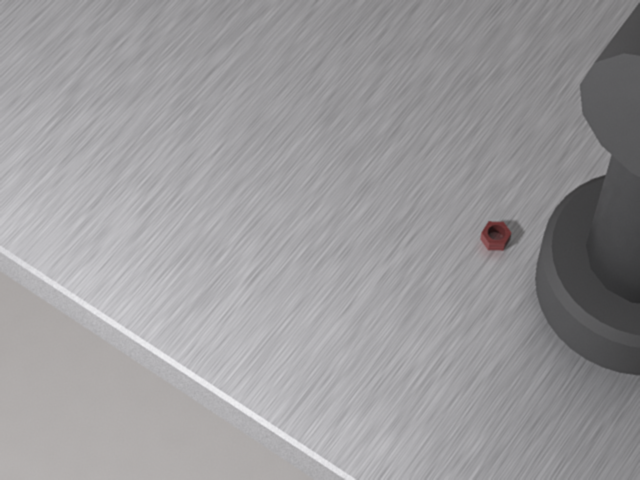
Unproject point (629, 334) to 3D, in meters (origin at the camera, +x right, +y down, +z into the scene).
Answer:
(0.138, 0.042, 0.690)

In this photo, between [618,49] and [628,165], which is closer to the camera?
[618,49]

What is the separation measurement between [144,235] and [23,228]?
0.060 m

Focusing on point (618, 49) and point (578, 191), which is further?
point (578, 191)

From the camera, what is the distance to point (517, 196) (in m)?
0.771

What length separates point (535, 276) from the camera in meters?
0.739

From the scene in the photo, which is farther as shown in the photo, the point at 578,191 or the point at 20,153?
the point at 20,153

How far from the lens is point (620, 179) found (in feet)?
2.102

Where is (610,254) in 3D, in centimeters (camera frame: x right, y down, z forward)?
(12.8, 0.6, 68.2)

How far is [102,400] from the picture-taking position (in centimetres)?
150.7

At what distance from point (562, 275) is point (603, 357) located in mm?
42

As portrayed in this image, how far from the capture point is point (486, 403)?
71.3 centimetres

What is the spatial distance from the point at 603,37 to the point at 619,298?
183 millimetres

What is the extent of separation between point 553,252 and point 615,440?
0.090 meters

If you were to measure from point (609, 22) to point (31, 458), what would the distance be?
844mm

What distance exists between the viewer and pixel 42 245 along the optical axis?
757 mm

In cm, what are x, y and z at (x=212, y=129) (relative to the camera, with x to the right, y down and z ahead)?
(-5.5, -5.7, 79.2)

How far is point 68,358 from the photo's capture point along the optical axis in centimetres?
153.1

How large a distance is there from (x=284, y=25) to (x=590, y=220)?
0.209 metres

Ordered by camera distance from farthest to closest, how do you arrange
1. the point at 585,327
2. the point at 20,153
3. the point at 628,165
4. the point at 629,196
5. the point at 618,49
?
the point at 20,153 > the point at 585,327 > the point at 629,196 > the point at 628,165 > the point at 618,49

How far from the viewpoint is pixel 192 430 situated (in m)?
1.490

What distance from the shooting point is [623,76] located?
0.563 meters

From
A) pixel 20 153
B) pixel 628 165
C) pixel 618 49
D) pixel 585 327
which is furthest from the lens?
pixel 20 153
